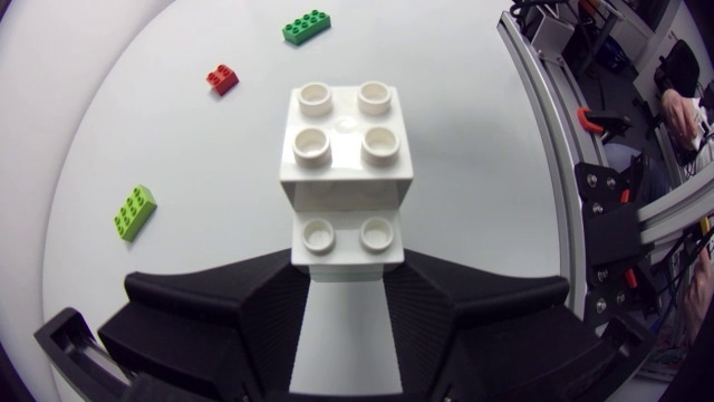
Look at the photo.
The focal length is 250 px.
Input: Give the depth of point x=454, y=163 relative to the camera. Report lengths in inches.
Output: Around 8.8 inches.
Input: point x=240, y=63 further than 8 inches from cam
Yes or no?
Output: Yes
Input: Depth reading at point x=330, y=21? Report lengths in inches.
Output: The depth is 12.7 inches.
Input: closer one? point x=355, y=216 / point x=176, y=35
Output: The nearer one is point x=355, y=216.
